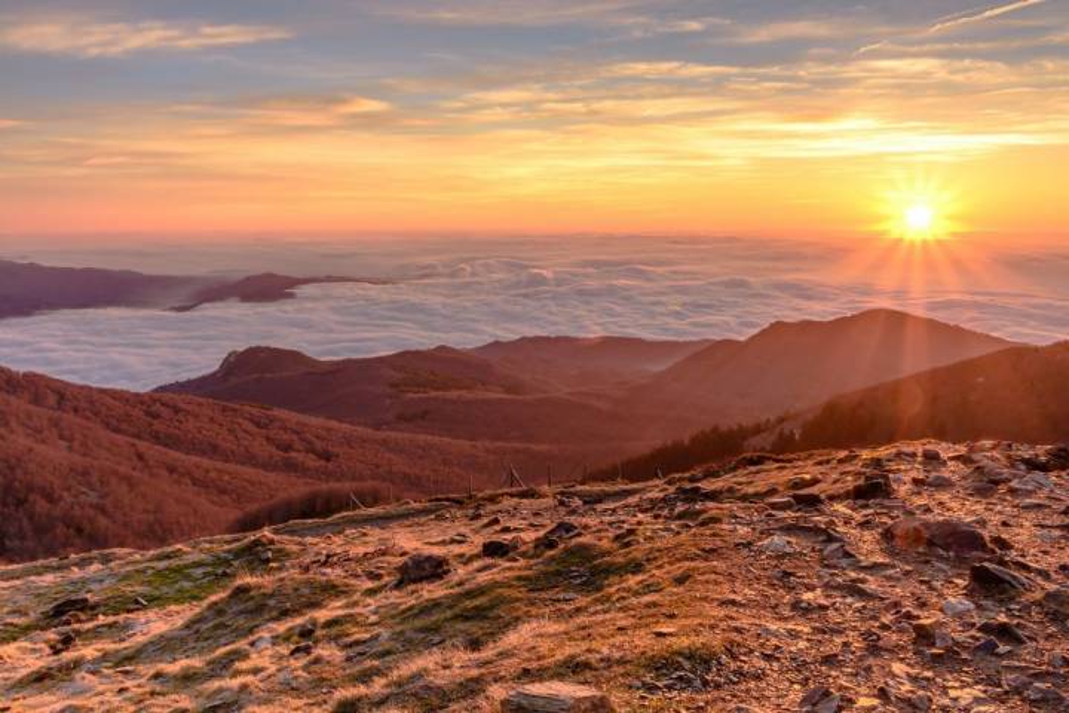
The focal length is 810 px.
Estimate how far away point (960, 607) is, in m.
8.789
